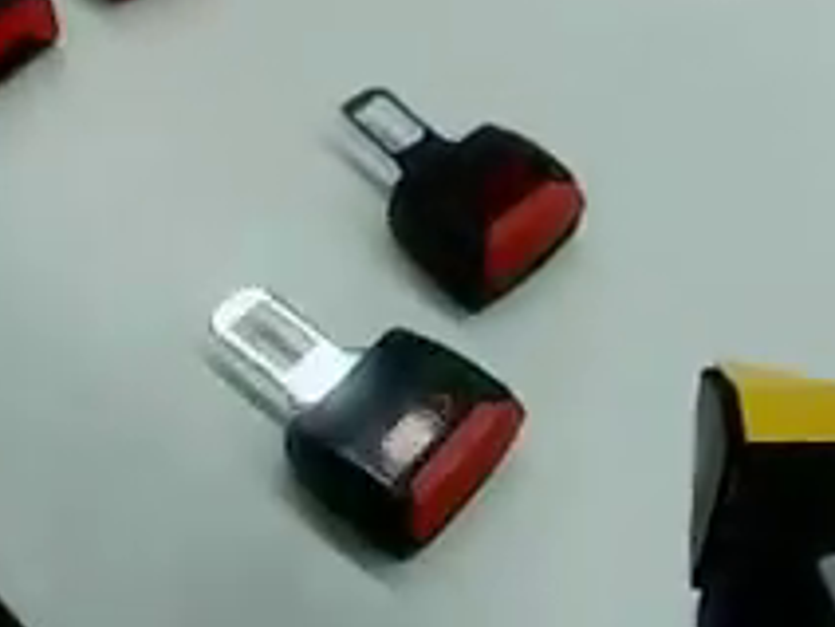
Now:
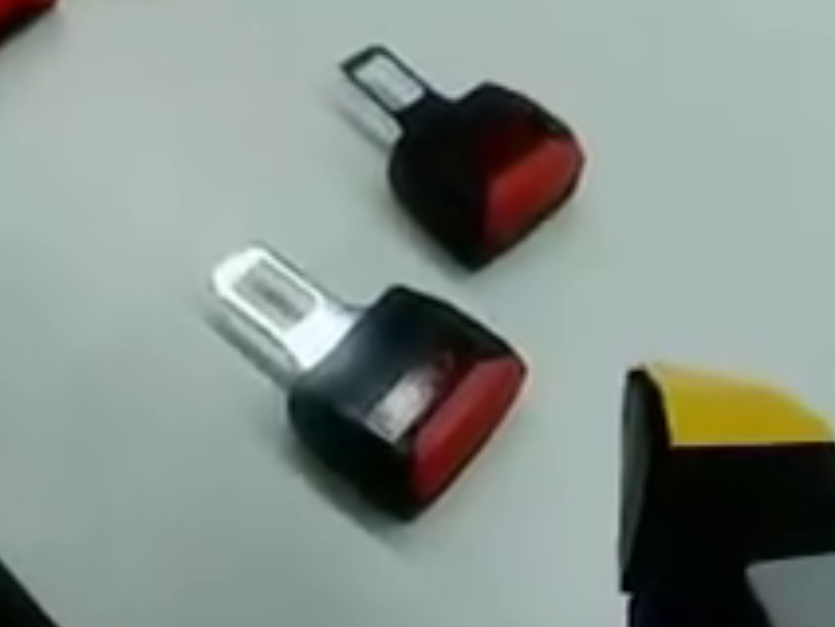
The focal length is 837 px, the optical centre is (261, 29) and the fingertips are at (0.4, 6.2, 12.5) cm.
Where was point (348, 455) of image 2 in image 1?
[345, 496]
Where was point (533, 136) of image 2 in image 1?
[534, 178]
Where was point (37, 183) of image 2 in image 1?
[40, 220]
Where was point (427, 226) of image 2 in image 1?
[426, 269]
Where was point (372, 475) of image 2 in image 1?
[369, 515]
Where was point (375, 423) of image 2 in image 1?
[372, 465]
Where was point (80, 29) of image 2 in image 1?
[81, 67]
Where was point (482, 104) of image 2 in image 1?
[483, 146]
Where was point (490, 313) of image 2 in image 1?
[488, 356]
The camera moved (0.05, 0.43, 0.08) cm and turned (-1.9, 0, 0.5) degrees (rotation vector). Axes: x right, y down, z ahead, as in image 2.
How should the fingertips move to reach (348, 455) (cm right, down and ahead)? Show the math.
Match in image 1: (345, 496)
Lens distortion: too large to triangulate
Depth ≈ 19.6 cm
Right of the camera ≈ 2.2 cm
Down from the camera ≈ 11.0 cm
Offset = (right, down, depth) − fingertips = (2.2, 11.0, 19.6) − (0.4, 6.2, 12.5) = (1.8, 4.8, 7.1) cm
Between the fingers? no
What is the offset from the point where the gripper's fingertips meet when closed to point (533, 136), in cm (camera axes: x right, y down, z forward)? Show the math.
Match in image 1: (534, 178)
Lens distortion: too large to triangulate
Depth ≈ 26.1 cm
Right of the camera ≈ 8.9 cm
Down from the camera ≈ 3.5 cm
Offset = (right, down, depth) − fingertips = (8.9, 3.5, 26.1) − (0.4, 6.2, 12.5) = (8.5, -2.7, 13.6) cm
Between the fingers? no
